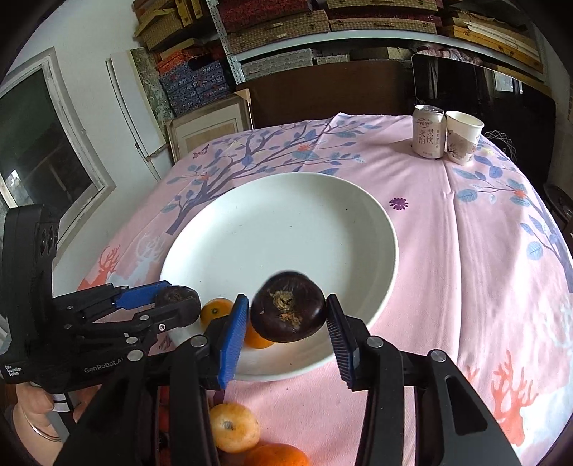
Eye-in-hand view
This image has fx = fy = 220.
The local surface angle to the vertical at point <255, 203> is 57°.
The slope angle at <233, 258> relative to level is 1°.
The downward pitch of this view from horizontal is 43°.
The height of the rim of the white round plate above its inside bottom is 3.1 centimetres.
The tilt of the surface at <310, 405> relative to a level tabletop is 0°.
